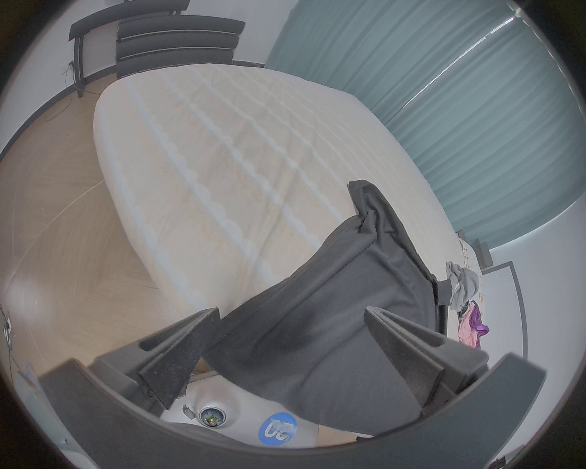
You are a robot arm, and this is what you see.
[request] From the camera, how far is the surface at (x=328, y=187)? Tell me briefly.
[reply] Estimated at 27.3 cm.
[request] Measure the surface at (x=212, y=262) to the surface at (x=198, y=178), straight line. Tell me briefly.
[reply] Looks like 10.4 cm.
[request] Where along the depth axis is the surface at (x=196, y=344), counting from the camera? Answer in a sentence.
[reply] The depth is 6.4 cm.
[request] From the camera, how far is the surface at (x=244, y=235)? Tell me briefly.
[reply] Roughly 17.3 cm from the viewpoint.
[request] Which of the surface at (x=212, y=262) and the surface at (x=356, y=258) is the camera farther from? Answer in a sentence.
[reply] The surface at (x=356, y=258) lies farther out.
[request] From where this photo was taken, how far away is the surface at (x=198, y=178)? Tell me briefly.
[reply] About 16.8 cm from the camera.
